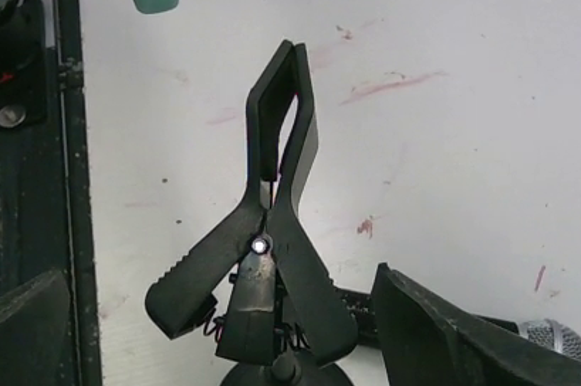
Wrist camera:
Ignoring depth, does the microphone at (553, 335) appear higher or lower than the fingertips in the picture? lower
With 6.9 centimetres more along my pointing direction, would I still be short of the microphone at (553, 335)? yes
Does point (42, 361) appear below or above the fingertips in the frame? below
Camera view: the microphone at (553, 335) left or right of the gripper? right
